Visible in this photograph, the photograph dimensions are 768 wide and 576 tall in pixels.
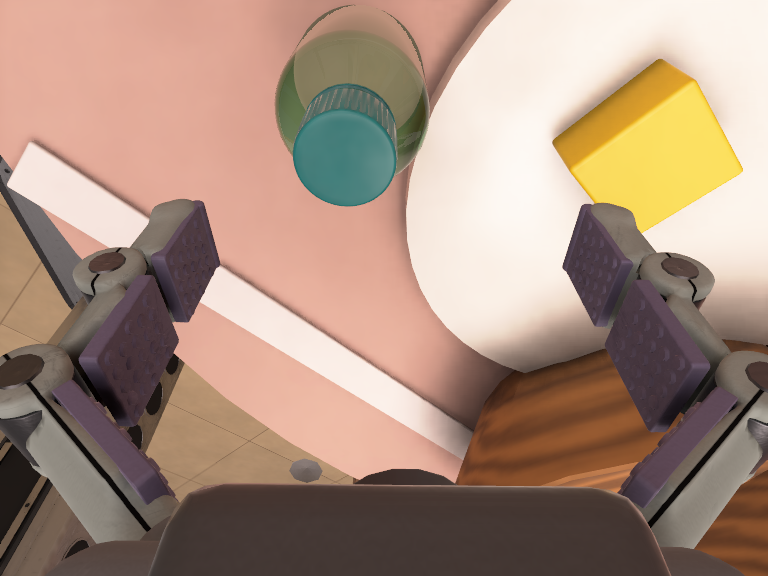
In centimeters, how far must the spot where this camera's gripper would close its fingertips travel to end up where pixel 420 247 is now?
11.7

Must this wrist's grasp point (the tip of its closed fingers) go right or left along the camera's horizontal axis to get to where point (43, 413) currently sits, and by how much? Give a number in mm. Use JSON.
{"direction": "left", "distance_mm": 61}

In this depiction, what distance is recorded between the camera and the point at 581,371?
284 millimetres

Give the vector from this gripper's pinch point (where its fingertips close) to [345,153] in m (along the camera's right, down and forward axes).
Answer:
(-0.015, -0.026, 0.009)

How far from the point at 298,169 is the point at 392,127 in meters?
0.035

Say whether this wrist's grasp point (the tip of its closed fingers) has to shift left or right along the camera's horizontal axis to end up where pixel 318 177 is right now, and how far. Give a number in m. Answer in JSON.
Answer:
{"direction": "left", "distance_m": 0.024}

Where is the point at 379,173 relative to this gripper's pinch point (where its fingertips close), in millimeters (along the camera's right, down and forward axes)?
(-4, -21, 14)

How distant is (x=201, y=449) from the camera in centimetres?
186.4

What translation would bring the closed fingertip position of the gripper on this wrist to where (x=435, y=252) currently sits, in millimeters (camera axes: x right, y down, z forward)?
(26, -3, 114)

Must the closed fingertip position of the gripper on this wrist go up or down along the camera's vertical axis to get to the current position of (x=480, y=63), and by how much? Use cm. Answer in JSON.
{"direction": "up", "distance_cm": 7.7}

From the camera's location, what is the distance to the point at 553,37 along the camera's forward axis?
0.182m

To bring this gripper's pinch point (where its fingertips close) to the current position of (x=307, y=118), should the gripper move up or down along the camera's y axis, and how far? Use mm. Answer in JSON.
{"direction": "up", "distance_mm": 37}

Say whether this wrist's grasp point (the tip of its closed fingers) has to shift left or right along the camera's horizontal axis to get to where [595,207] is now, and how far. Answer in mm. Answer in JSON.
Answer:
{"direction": "right", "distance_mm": 56}

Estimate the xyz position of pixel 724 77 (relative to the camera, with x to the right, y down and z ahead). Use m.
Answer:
(0.138, -0.085, 0.188)

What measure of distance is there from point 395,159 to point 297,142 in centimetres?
3.1

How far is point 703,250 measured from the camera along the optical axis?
244mm

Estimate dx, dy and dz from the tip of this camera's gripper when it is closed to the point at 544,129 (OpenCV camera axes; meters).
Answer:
(0.068, -0.053, 0.064)

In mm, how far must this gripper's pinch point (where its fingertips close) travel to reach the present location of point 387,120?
39

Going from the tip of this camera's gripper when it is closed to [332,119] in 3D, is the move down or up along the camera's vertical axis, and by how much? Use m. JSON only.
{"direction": "up", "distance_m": 0.035}

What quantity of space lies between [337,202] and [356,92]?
3.6 cm
